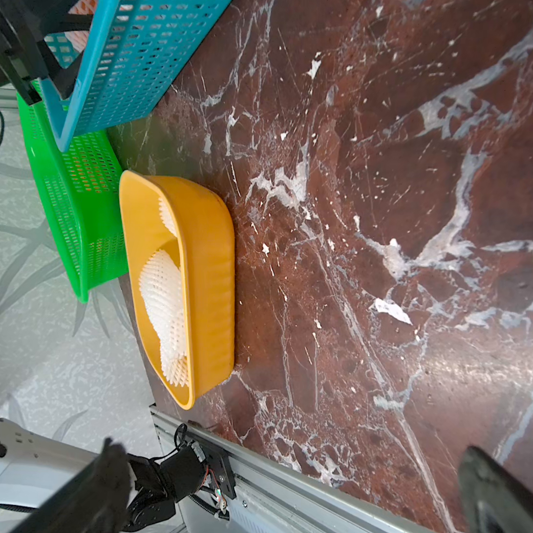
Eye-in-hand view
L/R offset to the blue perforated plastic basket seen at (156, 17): 0.098 m left
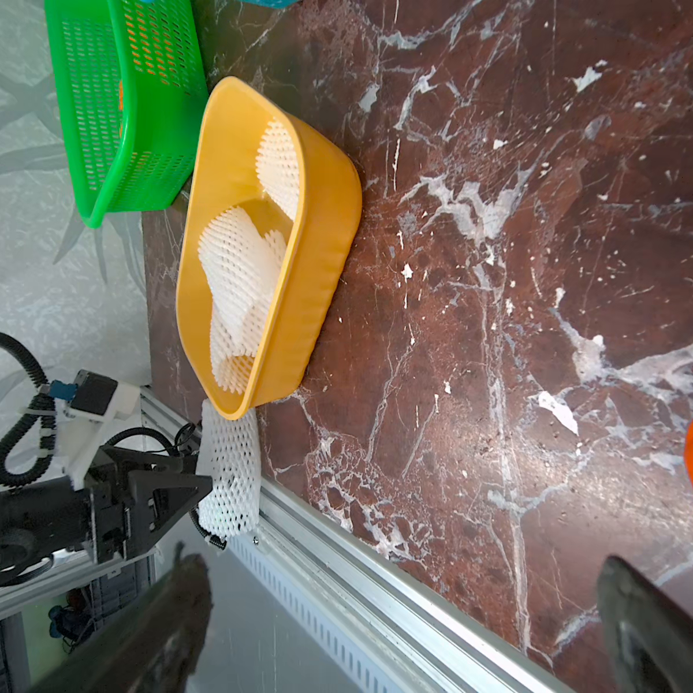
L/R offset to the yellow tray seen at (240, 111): 0.128 m left
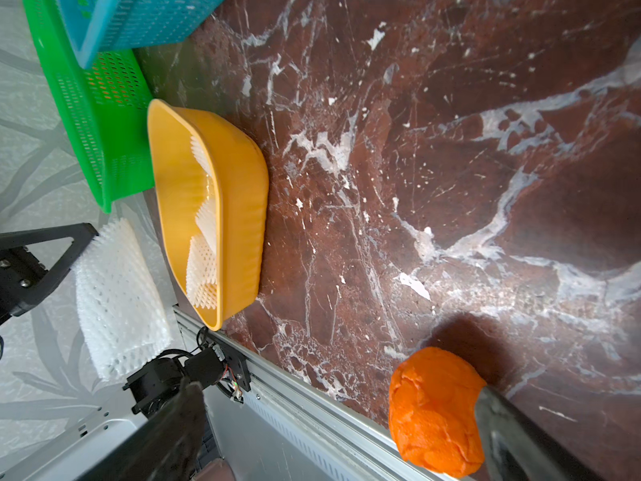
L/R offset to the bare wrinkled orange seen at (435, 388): 0.057 m right
